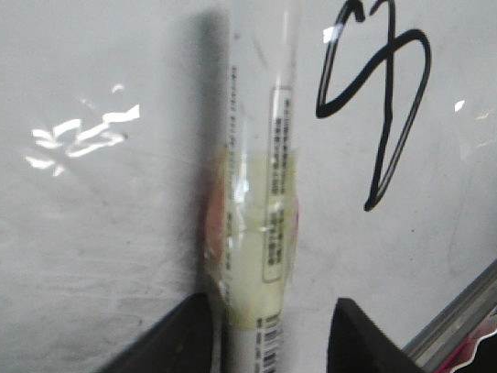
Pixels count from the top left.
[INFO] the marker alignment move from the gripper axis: Left by 2 millimetres / up by 31 millimetres.
